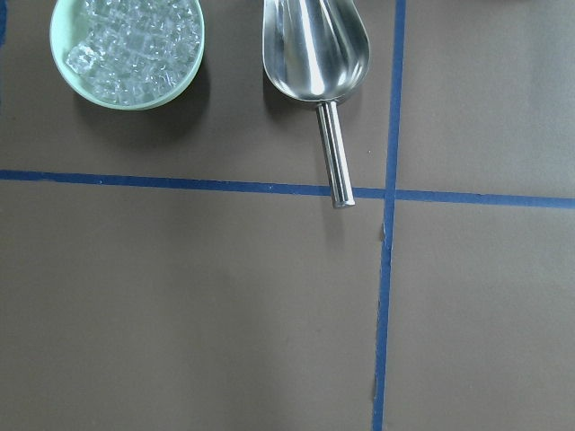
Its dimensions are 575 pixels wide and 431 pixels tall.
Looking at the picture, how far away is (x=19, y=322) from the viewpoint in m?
0.413

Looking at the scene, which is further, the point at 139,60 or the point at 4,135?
the point at 4,135

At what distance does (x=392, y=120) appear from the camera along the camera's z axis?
41.0cm

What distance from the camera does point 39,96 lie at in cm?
41.6

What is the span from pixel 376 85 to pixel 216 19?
0.565 ft

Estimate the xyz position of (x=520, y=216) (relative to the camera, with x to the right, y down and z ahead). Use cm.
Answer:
(22.8, 0.3, 40.8)

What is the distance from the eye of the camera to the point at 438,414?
1.334ft

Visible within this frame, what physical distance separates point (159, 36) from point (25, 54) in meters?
0.152

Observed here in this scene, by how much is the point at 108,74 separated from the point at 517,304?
0.446m

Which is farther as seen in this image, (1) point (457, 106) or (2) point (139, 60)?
(1) point (457, 106)

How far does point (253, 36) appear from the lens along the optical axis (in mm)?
413

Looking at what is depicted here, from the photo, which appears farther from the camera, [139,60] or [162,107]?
[162,107]

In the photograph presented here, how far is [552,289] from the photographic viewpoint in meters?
0.406

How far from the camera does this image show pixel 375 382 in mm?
408

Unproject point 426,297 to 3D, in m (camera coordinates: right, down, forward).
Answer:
(0.135, 0.082, 0.408)

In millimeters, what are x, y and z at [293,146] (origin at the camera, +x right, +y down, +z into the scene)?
(5, -67, 411)

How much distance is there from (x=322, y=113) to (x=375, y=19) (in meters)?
0.128

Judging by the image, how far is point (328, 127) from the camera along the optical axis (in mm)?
363

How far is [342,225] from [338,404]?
0.176 m

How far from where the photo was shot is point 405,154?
410 mm

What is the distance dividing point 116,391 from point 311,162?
29.8 cm
